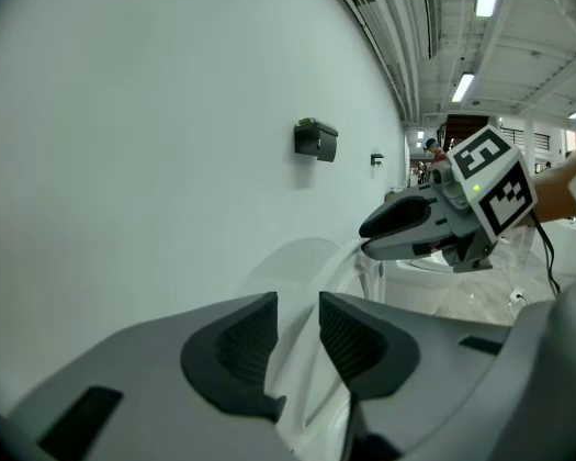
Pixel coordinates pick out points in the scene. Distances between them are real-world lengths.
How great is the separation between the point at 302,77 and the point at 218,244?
2.354 ft

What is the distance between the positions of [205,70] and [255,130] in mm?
214

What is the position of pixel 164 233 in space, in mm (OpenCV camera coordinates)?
(-274, 11, 324)

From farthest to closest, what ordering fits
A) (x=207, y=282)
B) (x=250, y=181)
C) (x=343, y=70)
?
(x=343, y=70) > (x=250, y=181) > (x=207, y=282)

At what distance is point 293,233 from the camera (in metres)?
0.662

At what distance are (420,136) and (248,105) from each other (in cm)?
726.1

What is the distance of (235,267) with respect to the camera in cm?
48.4

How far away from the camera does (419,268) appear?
31.78 inches

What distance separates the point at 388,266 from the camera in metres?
0.921

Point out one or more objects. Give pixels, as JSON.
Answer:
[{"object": "seat", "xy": [337, 265]}]

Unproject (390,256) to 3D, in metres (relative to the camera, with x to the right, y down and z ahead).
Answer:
(0.112, 0.031, 0.164)

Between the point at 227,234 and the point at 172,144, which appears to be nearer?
the point at 172,144

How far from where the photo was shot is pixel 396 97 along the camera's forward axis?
2.473 m

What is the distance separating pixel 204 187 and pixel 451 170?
0.457m

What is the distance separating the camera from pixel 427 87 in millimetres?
2006

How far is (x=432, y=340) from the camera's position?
0.044 m

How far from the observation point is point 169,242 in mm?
335

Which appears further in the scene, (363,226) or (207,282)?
(207,282)
